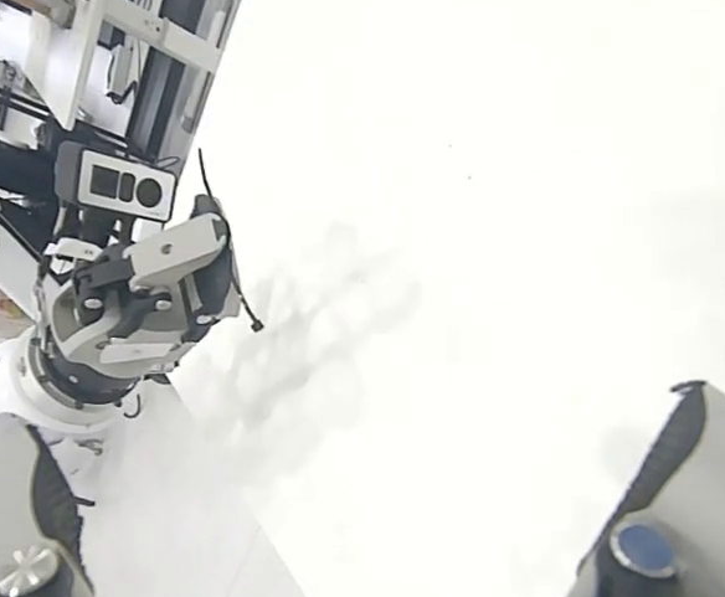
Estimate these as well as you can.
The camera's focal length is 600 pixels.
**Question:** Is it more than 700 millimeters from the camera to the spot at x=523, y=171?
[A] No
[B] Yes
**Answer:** A

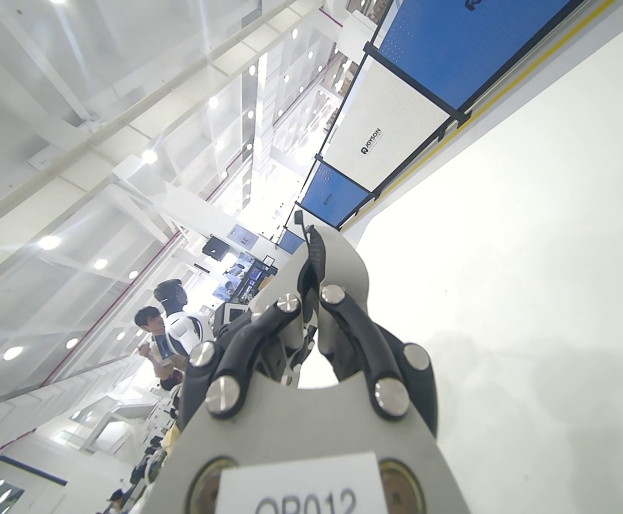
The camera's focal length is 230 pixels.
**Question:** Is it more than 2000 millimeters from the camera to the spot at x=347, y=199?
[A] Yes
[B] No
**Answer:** A

